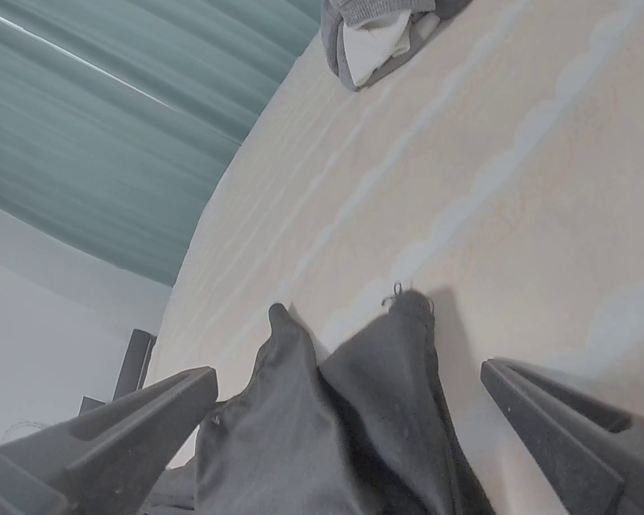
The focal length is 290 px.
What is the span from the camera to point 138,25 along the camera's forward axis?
3.176 feet

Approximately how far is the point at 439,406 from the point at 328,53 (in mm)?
384

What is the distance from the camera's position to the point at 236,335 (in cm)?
32.0

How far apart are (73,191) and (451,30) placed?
2311 millimetres

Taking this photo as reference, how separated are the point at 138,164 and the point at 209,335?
5.271ft

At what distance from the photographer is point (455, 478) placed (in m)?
0.08

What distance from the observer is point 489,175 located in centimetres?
11.4

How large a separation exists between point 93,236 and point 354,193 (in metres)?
2.45

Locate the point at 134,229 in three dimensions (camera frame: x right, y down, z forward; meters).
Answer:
(-1.364, -0.175, 1.914)

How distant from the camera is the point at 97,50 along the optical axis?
3.326ft

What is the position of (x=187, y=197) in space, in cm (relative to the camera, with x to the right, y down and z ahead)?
(-87.1, -37.0, 175.7)

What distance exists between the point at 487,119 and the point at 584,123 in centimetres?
5.1

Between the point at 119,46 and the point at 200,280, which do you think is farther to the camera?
the point at 119,46

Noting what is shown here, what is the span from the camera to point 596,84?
0.07 metres

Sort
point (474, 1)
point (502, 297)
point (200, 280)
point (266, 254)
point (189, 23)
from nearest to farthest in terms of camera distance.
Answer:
point (502, 297) → point (474, 1) → point (266, 254) → point (200, 280) → point (189, 23)

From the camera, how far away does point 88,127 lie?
51.81 inches

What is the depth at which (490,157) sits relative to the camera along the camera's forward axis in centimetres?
11.5

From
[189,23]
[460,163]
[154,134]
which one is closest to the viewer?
[460,163]

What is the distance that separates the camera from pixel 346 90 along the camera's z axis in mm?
315

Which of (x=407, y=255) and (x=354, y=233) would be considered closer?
(x=407, y=255)

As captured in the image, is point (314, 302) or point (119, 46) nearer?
point (314, 302)

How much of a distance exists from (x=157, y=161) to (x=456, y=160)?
1836mm

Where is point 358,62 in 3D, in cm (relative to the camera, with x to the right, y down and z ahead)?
(3.3, -18.5, 23.9)
